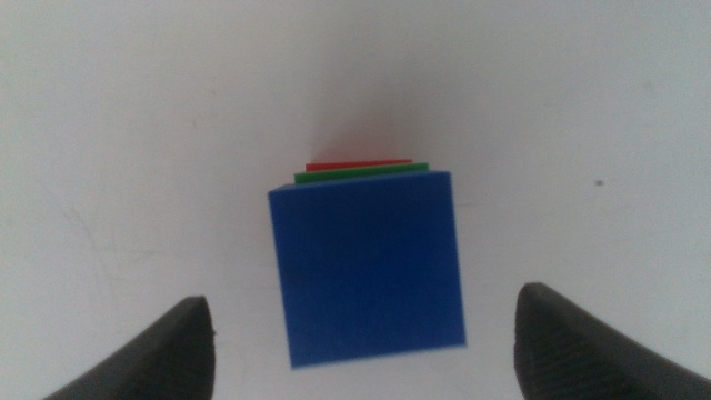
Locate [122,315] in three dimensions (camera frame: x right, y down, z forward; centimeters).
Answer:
(-12.9, 6.1, 27.3)

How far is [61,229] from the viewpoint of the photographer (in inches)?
10.58

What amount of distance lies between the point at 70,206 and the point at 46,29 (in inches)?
3.66

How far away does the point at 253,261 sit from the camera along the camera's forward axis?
0.904 ft

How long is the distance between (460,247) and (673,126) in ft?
0.455

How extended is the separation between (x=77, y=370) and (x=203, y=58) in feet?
0.595

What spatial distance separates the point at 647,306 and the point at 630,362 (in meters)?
0.241

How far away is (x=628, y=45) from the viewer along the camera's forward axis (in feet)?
0.919

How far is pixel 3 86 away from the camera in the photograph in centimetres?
26.3

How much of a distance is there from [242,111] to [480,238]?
14.8 centimetres

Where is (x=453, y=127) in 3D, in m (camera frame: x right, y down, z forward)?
(0.051, -0.042, 0.277)

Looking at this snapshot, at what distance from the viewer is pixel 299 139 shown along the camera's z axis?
274mm

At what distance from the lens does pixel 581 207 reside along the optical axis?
0.284 m

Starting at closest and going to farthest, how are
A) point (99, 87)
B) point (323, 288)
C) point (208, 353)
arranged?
point (208, 353)
point (323, 288)
point (99, 87)

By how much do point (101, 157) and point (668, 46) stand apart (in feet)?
1.037

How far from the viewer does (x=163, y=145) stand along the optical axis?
0.270 m

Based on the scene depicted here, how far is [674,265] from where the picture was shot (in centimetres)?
28.8

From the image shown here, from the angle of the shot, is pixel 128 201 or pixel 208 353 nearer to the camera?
pixel 208 353

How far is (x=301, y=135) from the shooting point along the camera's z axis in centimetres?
27.4

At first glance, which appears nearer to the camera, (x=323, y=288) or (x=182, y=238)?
(x=323, y=288)

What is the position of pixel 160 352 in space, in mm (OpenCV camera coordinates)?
(-36, 27, 91)

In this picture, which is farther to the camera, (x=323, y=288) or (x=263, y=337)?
(x=263, y=337)

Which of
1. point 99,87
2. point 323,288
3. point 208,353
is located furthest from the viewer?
point 99,87
